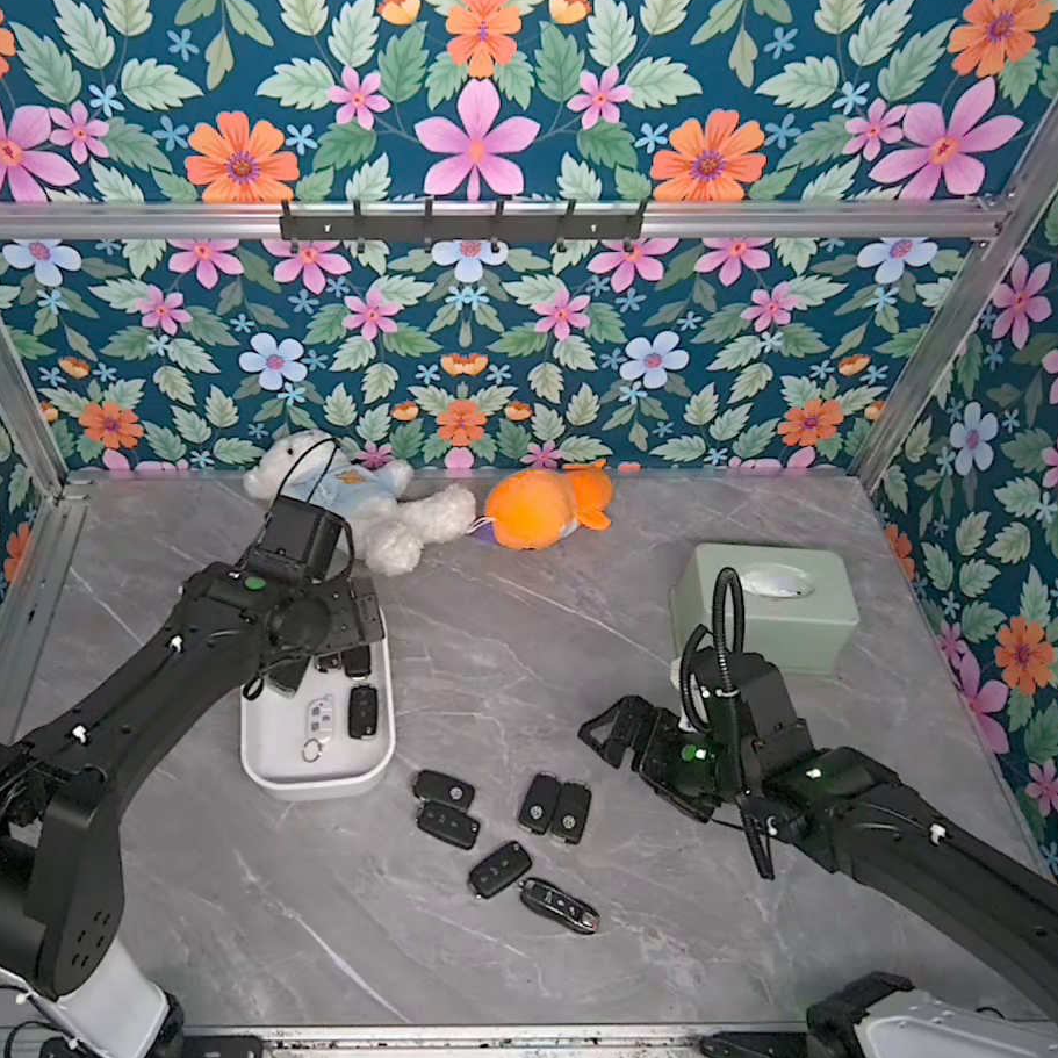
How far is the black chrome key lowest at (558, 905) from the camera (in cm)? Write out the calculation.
Opposite edges: (518, 883), (597, 927)
Real size ≈ 8.6 cm
Size in the image = √((597 − 518)² + (927 − 883)²) = 90 px
Focal length ≈ 850 px
Distance from the camera = focal length × real size ÷ size in the image = 850 × 8.6 ÷ 90 = 81.2 cm
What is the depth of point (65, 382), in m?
1.144
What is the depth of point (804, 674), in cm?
101.6
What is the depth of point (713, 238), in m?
0.994
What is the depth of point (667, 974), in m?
0.810
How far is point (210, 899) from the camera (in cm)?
85.9
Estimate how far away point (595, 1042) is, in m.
0.783
